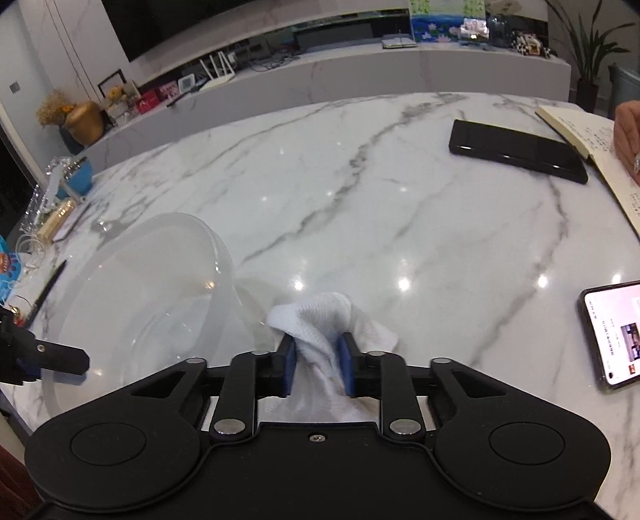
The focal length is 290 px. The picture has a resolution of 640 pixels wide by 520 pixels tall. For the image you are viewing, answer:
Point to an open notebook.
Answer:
(591,151)

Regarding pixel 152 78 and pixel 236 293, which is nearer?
pixel 236 293

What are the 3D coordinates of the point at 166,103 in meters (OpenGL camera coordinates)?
(-0.916, 1.002, -1.445)

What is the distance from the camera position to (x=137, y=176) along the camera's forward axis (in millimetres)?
483

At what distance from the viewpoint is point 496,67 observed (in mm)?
935

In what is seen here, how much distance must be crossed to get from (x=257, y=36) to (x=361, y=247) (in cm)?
163.6

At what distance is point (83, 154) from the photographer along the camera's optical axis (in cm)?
170.8

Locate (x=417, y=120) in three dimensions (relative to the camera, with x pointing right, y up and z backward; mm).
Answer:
(131, 196, -345)

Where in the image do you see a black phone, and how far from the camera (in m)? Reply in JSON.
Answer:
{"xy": [515, 150], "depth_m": 0.253}

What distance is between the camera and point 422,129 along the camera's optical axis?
327mm

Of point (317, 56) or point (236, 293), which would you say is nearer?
point (236, 293)

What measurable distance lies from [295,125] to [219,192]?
0.17 m

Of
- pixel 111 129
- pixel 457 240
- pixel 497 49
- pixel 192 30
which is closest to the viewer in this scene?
pixel 457 240

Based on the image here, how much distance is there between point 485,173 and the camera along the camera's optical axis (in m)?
0.25

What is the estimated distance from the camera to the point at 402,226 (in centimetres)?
23.5

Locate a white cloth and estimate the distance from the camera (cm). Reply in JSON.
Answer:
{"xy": [320, 316], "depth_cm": 12.6}

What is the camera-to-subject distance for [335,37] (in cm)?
127.0

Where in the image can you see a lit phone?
(616, 332)

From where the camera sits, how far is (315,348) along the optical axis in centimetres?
11.9

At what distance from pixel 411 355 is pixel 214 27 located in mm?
1834

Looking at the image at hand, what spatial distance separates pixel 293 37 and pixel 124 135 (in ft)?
4.06
